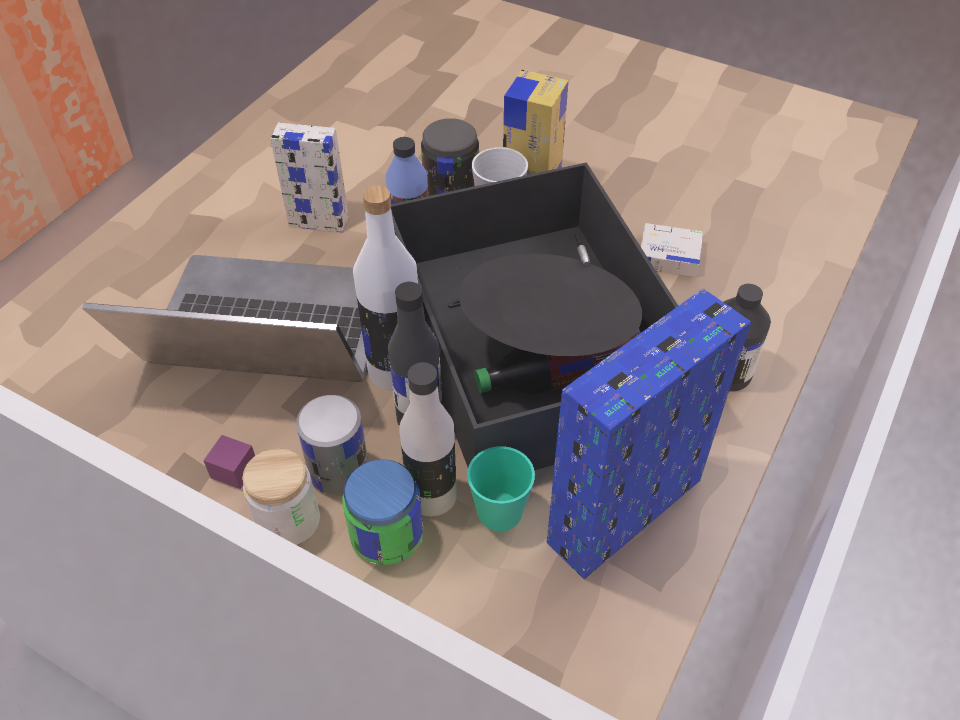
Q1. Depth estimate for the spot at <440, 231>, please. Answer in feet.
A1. 4.4 feet

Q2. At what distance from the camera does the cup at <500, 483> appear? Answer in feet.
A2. 3.7 feet

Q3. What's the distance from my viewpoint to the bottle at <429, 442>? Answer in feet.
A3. 3.3 feet

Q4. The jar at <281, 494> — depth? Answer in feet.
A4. 3.3 feet

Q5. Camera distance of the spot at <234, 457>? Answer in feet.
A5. 3.7 feet

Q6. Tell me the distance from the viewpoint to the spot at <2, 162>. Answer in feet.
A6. 7.3 feet

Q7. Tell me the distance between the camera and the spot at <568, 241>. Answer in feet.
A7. 4.6 feet

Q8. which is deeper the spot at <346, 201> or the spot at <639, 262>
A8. the spot at <346, 201>

